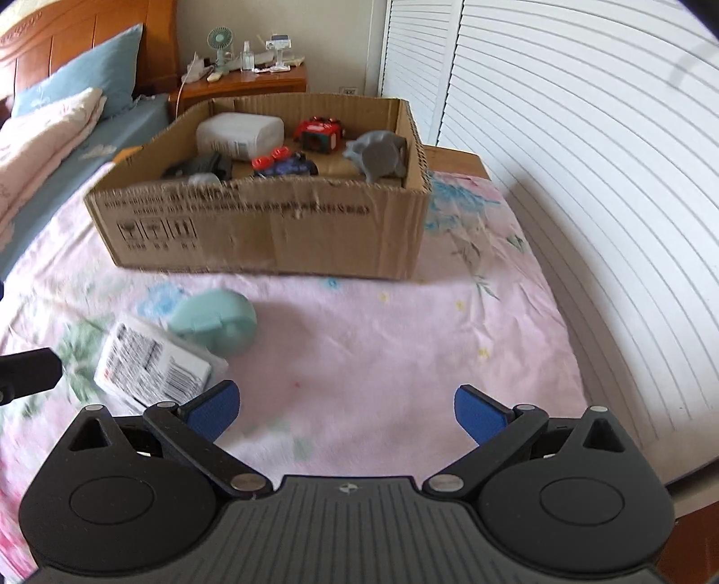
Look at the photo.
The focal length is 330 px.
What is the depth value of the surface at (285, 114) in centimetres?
36.4
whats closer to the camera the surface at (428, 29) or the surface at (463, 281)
surface at (463, 281)
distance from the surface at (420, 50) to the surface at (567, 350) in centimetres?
97.0
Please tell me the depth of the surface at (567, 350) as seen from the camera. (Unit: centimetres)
20.5
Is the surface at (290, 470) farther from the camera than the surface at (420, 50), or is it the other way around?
surface at (420, 50)
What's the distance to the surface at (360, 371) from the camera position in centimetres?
19.7
